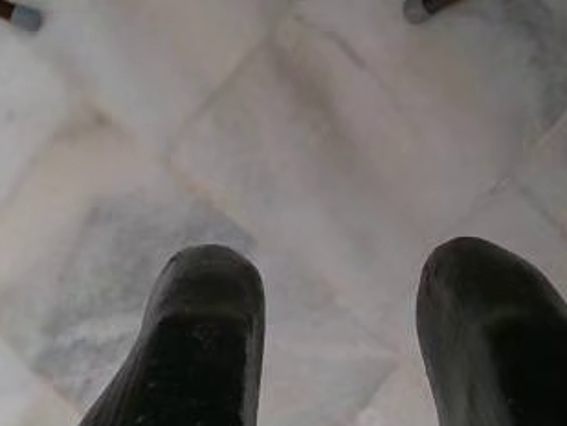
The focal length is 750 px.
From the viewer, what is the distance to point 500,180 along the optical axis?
702mm

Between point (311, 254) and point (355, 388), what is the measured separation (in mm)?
133

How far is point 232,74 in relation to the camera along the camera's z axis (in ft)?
2.589

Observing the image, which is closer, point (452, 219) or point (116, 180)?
point (452, 219)

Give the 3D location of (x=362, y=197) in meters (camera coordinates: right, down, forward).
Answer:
(0.077, -0.014, 0.728)

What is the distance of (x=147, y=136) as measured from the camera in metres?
0.794

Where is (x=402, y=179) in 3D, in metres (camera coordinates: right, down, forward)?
(0.115, -0.031, 0.723)

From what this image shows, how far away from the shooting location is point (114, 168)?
0.794 meters

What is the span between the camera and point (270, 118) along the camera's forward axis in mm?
767

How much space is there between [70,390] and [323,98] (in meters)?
0.389

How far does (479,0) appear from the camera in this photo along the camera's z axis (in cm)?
74.8

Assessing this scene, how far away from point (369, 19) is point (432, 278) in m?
0.688

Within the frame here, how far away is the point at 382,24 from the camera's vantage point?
0.764 meters

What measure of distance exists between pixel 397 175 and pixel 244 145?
0.157m

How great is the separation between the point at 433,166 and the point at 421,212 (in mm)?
46

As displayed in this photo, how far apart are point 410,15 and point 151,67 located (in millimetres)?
277

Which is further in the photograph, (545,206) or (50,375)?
(50,375)

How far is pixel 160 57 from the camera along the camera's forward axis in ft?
2.668

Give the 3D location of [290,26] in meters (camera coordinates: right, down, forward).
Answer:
(0.008, -0.192, 0.788)

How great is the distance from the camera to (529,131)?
0.706 metres
